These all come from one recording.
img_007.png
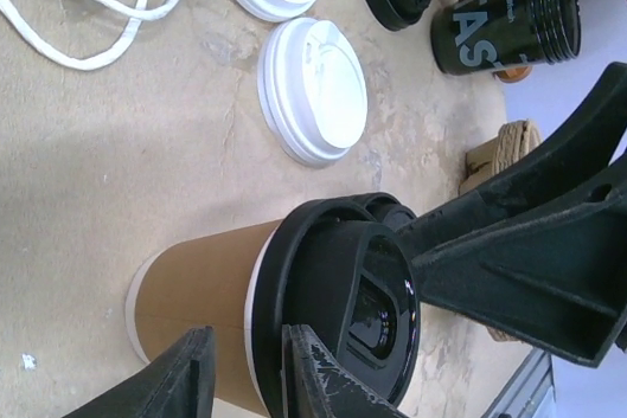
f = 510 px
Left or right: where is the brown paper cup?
Left.
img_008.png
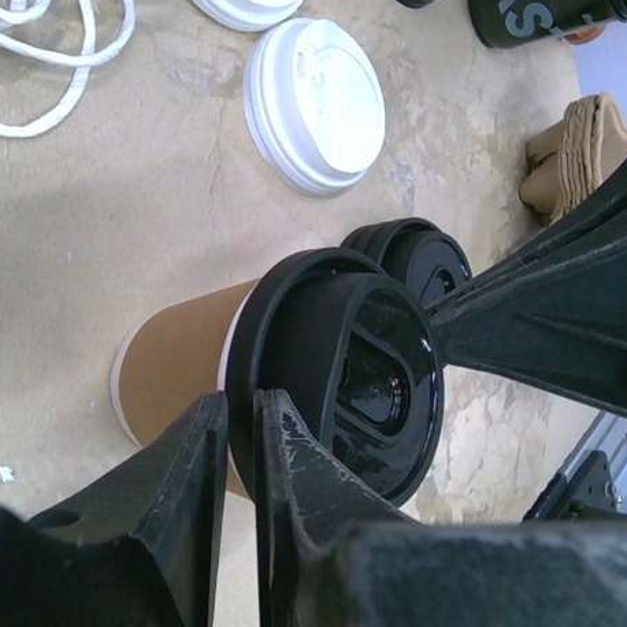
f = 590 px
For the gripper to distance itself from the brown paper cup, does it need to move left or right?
Right.
